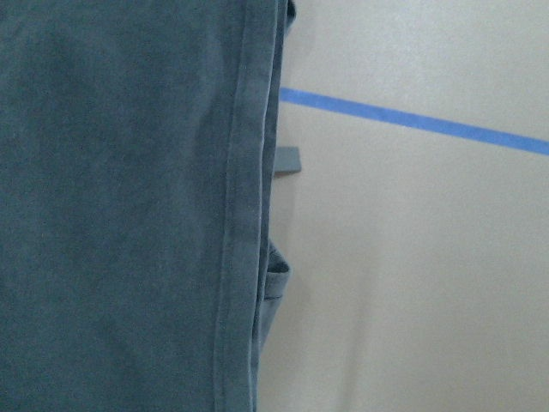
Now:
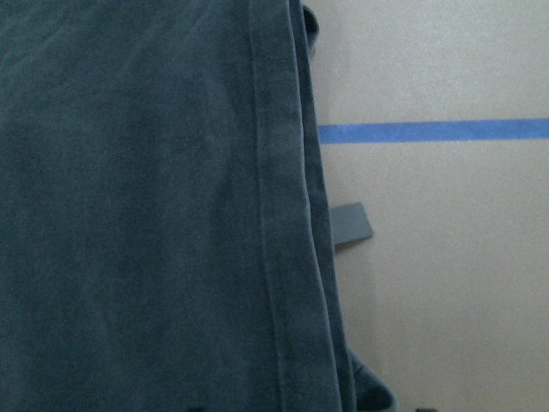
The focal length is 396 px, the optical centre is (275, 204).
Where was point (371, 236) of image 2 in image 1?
[299, 171]
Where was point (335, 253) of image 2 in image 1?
[274, 177]
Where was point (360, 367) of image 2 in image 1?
[274, 250]
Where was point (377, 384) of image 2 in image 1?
[282, 261]
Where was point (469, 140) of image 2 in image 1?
[378, 120]
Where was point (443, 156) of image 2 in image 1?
[358, 128]
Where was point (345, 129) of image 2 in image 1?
[299, 94]
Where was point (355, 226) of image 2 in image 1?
[290, 161]
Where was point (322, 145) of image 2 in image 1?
[280, 102]
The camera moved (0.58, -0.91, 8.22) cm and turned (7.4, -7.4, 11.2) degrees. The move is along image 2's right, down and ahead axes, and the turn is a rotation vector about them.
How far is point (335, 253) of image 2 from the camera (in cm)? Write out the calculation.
Match in image 1: (274, 177)
Lens distortion: small
Corrected for the turn = (274, 177) rotated by (-7.4, 7.4, -11.2) degrees = (325, 224)
Shift in y = 224 - 253 = -29 px
Pixels from centre = 224 - 204 = 20 px
Depth = (focal length · move down - pixels from centre · move ahead) / shift = (396 · (-0.91) - 20 · 8.22) / (-29) = (-360.36 - 164.4) / (-29) = -524.76 / (-29) = 18.1 cm
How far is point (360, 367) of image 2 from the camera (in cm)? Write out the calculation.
Match in image 1: (274, 250)
Lens distortion: small
Corrected for the turn = (274, 250) rotated by (-7.4, 7.4, -11.2) degrees = (340, 298)
Shift in y = 298 - 367 = -69 px
Pixels from centre = 298 - 204 = 94 px
Depth = (focal length · move down - pixels from centre · move ahead) / shift = (396 · (-0.91) - 94 · 8.22) / (-69) = (-360.36 - 772.68) / (-69) = -1133.04 / (-69) = 16.4 cm
